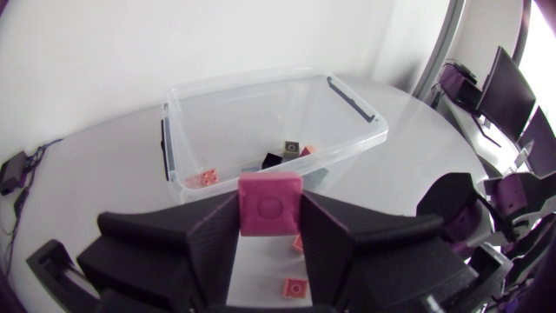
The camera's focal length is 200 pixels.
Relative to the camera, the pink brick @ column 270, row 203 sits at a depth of 3.8 inches.
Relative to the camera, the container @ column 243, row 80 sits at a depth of 11.5 inches.
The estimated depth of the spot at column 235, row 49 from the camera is 19.9 inches.
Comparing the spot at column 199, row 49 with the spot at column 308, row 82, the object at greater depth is the spot at column 199, row 49.
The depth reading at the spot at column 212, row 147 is 13.6 inches.
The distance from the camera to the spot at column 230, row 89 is 11.5 inches.
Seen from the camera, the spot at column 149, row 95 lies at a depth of 18.7 inches.
